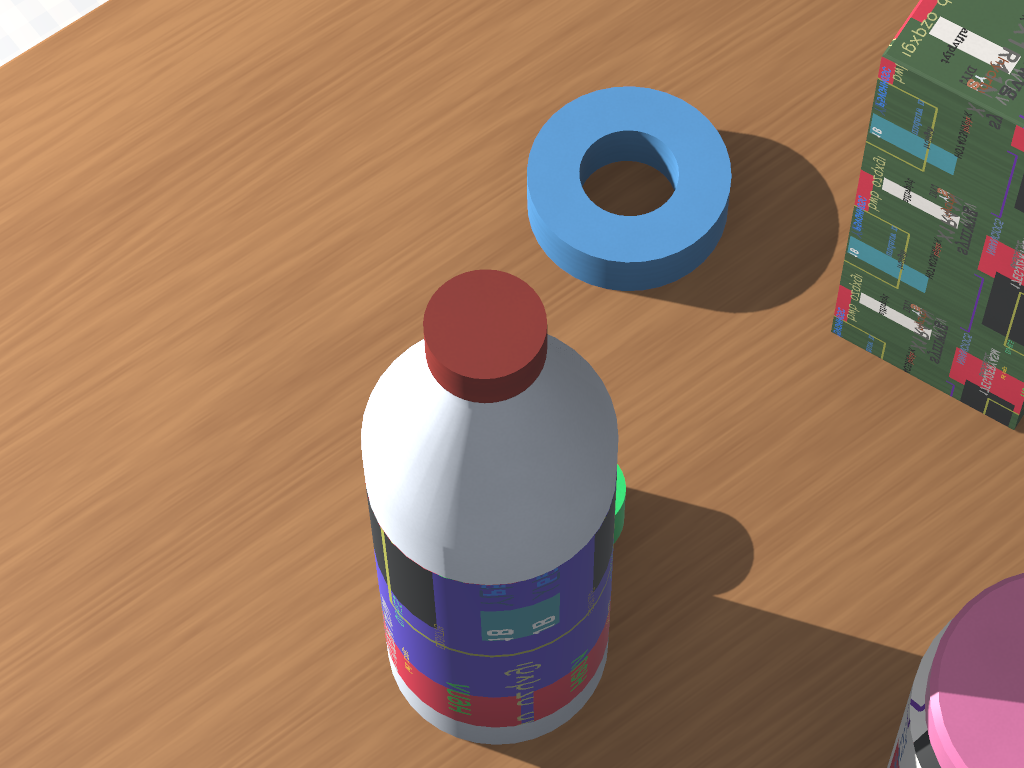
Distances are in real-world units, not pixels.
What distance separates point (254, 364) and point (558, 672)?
0.162m

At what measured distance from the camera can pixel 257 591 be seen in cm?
90.3

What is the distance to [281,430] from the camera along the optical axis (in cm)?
92.8

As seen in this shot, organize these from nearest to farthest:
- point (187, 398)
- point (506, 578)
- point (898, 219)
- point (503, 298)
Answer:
point (503, 298) → point (506, 578) → point (898, 219) → point (187, 398)

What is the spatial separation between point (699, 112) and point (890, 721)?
210 millimetres

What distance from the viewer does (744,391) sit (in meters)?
0.932

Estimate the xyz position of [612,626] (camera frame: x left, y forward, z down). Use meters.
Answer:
(-0.031, 0.897, 0.074)

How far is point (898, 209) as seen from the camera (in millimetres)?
857

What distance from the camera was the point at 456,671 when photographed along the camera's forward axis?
0.831m

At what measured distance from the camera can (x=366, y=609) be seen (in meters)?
0.900

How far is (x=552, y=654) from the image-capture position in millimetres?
826

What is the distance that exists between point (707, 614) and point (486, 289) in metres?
0.214

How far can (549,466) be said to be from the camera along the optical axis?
29.21 inches

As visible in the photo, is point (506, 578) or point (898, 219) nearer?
point (506, 578)

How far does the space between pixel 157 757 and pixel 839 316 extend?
252 millimetres

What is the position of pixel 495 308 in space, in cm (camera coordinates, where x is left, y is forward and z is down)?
(0.4, 71.4, -1.8)

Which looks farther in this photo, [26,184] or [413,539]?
[26,184]
